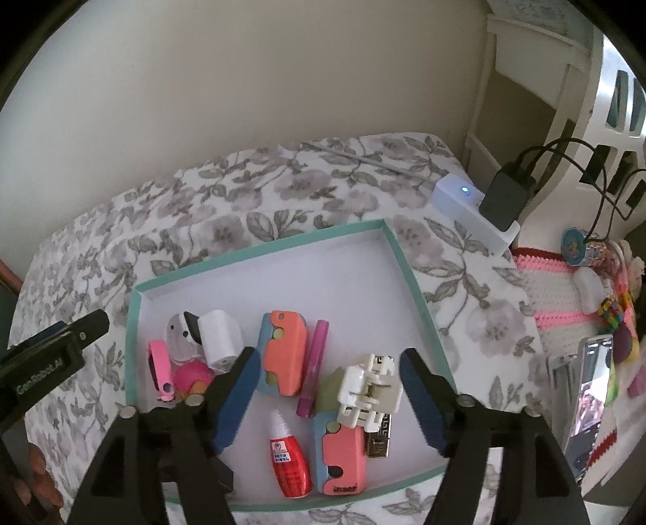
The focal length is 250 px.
### Give me the depth of the red glue bottle at (289,458). A rough figure will do. Tell me briefly.
Approximately 6 inches.

### which one is more distant the black charger at (507,198) or the point at (477,278)
Answer in a sentence.
It's the point at (477,278).

### In the actual world, the teal-rimmed white tray at (398,250) is how far from the red glue bottle at (289,458)? A rough figure will do. Answer in a sentence.
They're about 8 inches apart.

